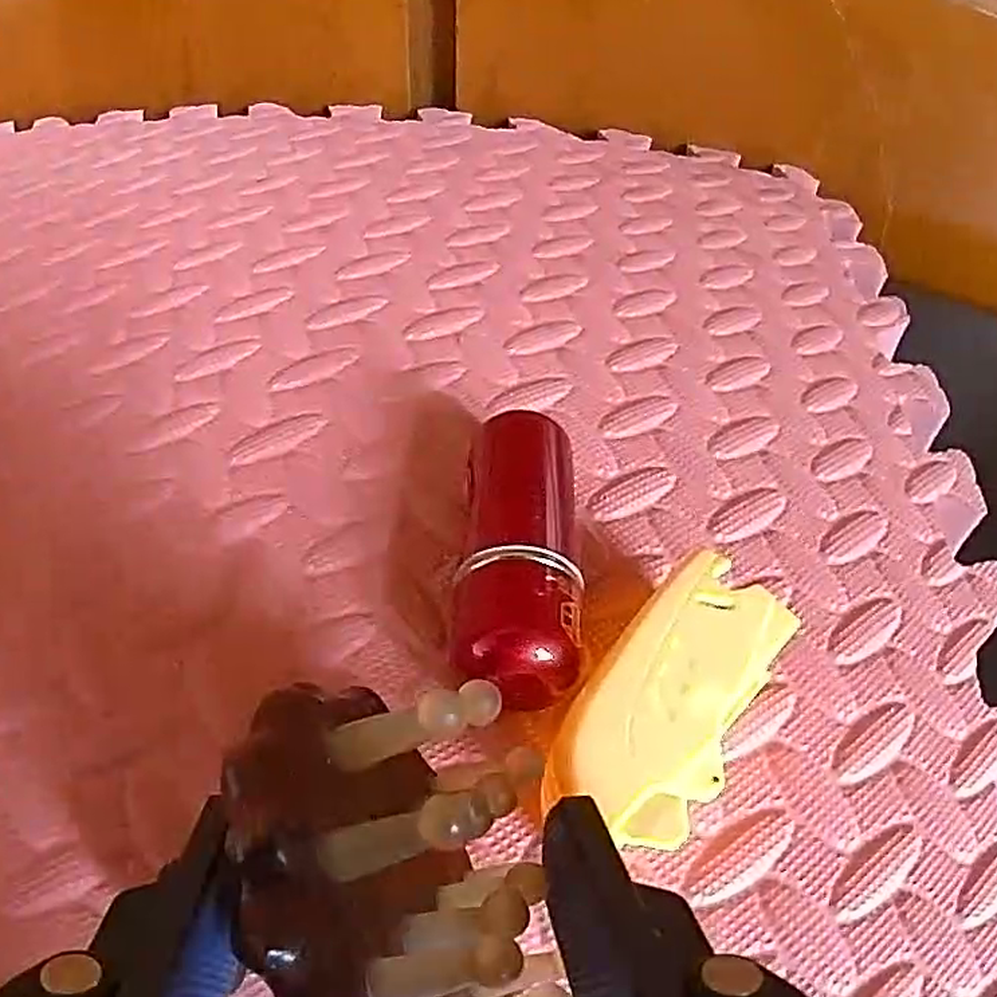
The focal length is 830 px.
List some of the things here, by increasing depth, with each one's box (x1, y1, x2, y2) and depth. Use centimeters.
yellow plastic toy: [543, 550, 798, 849]; 13.7 cm
red lipstick tube: [451, 411, 584, 710]; 15.8 cm

